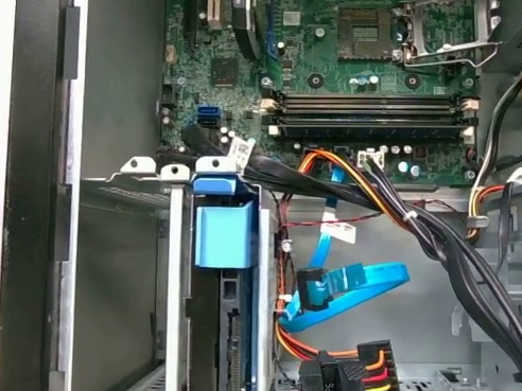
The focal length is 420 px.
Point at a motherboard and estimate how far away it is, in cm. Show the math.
Pixel: (285, 54)
Endpoints: (163, 74), (475, 74)
Size in the image = 475 - 163 = 312 px
Physical size ~ 24.3 cm
Distance = focal length * physical size / size in the image = 420 * 24.3 / 312 = 32.7 cm
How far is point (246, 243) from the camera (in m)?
0.182
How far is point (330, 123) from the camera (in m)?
0.307
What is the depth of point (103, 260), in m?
0.246
